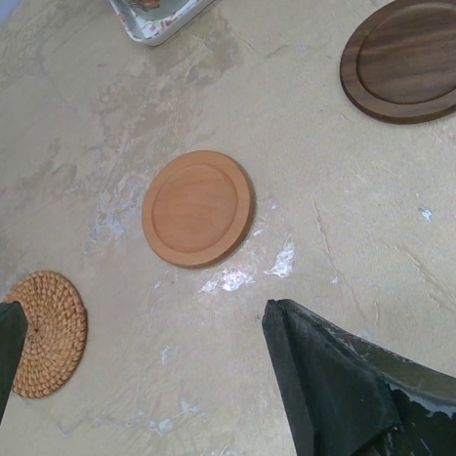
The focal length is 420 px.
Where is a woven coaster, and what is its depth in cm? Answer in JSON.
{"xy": [45, 293], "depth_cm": 36.8}
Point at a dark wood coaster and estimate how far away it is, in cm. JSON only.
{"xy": [425, 51], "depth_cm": 25.9}
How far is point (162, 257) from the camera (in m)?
0.32
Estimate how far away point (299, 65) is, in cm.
30.5
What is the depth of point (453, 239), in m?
0.23
